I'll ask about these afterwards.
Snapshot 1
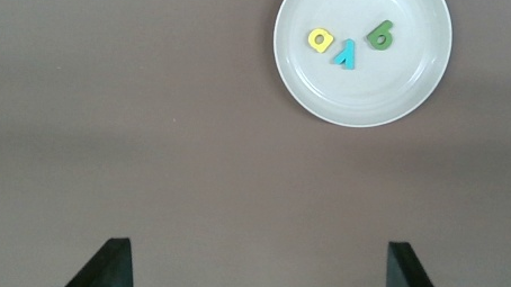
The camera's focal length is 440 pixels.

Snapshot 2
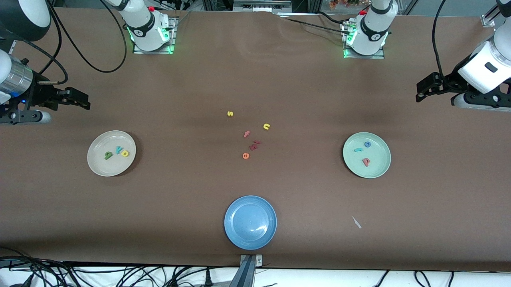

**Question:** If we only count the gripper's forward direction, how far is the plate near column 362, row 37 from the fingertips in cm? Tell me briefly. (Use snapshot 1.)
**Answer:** 34.9cm from the fingertips.

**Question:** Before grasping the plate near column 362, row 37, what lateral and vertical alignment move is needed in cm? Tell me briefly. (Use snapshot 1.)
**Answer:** Move 9.5cm to the right and 8.3cm up to align with the plate near column 362, row 37.

